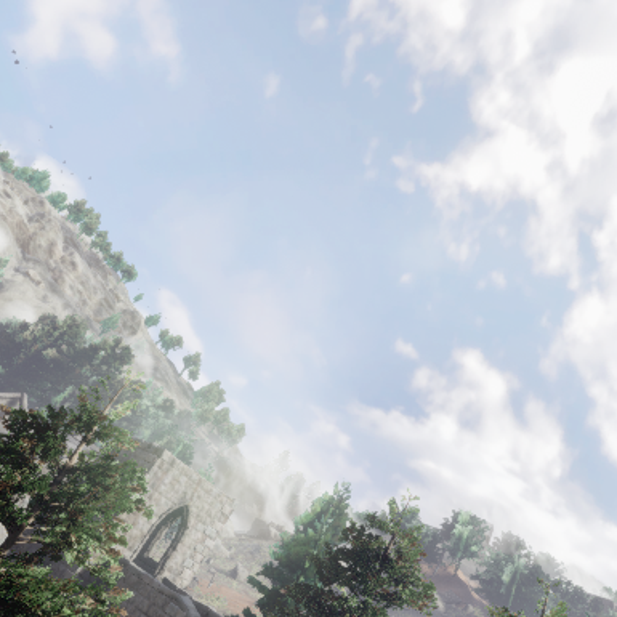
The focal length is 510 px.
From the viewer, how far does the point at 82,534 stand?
1178 centimetres

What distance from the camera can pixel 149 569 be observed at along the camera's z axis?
27.0 metres

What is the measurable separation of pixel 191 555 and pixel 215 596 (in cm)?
2548

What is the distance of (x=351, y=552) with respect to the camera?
2082cm

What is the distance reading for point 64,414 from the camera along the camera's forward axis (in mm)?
13163

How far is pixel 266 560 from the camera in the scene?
79.0 m

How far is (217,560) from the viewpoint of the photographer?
224ft

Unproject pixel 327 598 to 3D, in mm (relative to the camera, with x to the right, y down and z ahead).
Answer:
(1015, 12261, 22021)

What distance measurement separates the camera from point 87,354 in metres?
59.5

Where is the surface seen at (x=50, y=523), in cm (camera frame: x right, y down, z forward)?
(-531, 455, 1186)

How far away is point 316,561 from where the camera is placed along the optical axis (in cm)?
2078

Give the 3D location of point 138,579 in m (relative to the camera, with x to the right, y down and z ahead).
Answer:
(-6.74, 11.18, 22.63)

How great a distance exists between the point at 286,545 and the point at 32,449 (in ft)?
64.3

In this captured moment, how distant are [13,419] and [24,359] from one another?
50.2 m

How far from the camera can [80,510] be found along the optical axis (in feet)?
39.6

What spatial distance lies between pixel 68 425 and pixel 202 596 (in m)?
39.5

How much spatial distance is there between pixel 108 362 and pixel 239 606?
94.1 feet
